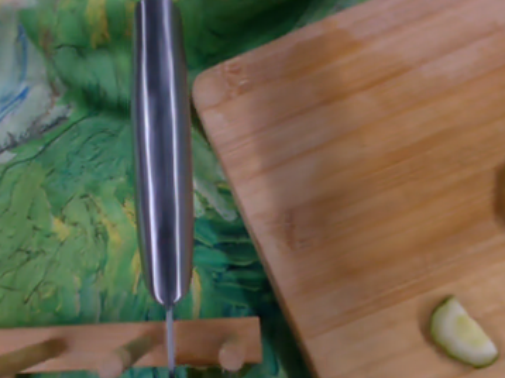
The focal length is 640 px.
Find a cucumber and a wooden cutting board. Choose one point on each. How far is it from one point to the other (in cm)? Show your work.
Cucumber: at (457, 333), depth ≈ 29.2 cm
Wooden cutting board: at (368, 117), depth ≈ 30.6 cm
Difference in the image plane ≈ 10.7 cm
Depth difference = 30.6 - 29.2 = 1.4 cm
Distance = √(difference in the image plane² + depth difference²) = √(10.7² + 1.4²) = 10.8 cm
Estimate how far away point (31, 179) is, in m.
0.33
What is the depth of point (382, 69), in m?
0.31
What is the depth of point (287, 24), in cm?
32.1
